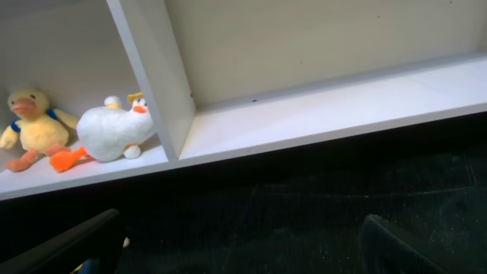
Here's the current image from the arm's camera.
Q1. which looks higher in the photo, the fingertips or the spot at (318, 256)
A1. The fingertips are higher in the photo.

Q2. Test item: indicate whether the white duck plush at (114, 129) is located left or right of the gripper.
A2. left

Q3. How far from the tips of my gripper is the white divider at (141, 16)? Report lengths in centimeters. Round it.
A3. Estimated at 28 cm.

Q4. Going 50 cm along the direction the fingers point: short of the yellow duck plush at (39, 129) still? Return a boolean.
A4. False

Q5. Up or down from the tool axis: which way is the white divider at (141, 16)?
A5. To aim directly at the white divider at (141, 16), the end effector must shift, in its own frame, up.

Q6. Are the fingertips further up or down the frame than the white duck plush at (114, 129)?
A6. In the frame, the fingertips appear further down.

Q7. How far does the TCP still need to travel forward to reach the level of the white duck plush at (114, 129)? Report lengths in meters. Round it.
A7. The white duck plush at (114, 129) is 0.22 m ahead.

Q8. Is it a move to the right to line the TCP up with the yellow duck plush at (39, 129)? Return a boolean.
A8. False

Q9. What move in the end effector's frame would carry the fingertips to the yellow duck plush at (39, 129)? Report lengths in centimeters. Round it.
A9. The TCP reaches the yellow duck plush at (39, 129) after a tool-frame translation of 33 cm to the left, 10 cm down and 28 cm forward.

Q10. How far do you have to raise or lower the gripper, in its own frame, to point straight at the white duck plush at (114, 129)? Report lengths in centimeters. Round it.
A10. The TCP, moving up or down in the gripper frame to center on the white duck plush at (114, 129), needs to go 7 cm down.

